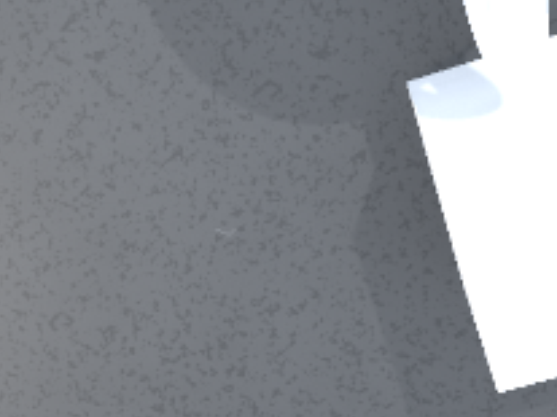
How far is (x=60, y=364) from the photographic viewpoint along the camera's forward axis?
30.7 cm

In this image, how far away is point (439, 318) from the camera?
300mm

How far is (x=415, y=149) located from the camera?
0.932 feet

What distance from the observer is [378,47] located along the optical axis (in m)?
0.275

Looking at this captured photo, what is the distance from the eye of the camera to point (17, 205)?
291 mm
